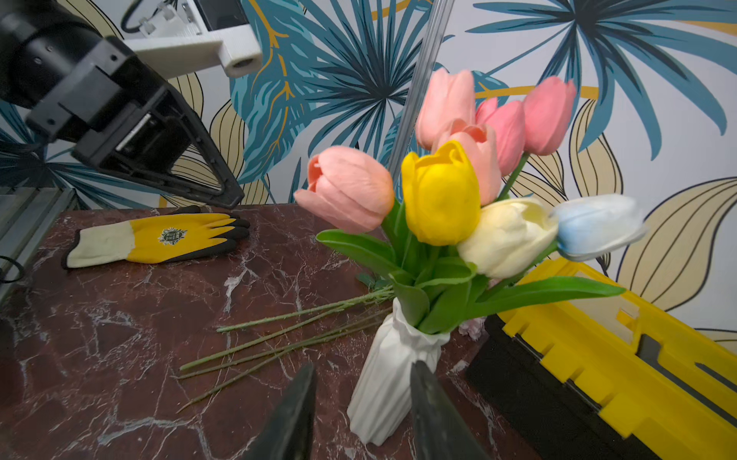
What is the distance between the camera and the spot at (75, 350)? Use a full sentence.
The spot at (75, 350) has a depth from the camera of 29.7 centimetres.
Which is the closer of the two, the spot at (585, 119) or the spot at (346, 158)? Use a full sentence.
Measured from the camera, the closer of the spot at (585, 119) and the spot at (346, 158) is the spot at (346, 158).
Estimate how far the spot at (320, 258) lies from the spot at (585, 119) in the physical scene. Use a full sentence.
The vector from the spot at (585, 119) to the spot at (320, 258) has a length of 50.4 centimetres.
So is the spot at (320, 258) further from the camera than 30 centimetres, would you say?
yep
